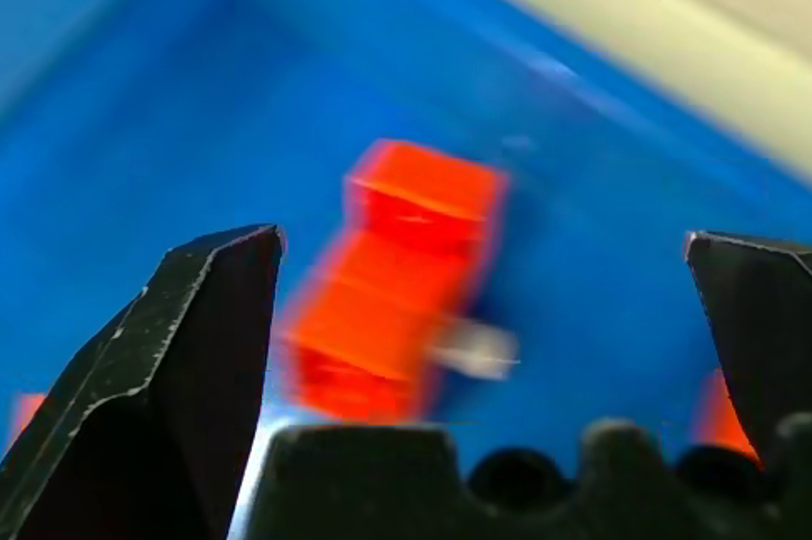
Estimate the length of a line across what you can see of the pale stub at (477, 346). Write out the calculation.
Physical size ≈ 1.3 cm
Edges: (468, 375), (484, 326)
Apparent size = √((484 − 468)² + (375 − 326)²) = 52 px
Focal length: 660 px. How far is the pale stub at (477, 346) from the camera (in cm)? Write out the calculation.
Depth = focal length × physical size / apparent size = 660 × 1.3 / 52 = 16.5 cm
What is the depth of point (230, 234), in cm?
8.9
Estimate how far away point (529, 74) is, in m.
0.149
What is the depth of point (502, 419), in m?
0.168
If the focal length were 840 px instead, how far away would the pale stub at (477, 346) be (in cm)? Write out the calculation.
Depth = focal length × physical size / apparent size = 840 × 1.3 / 52 = 21.0 cm
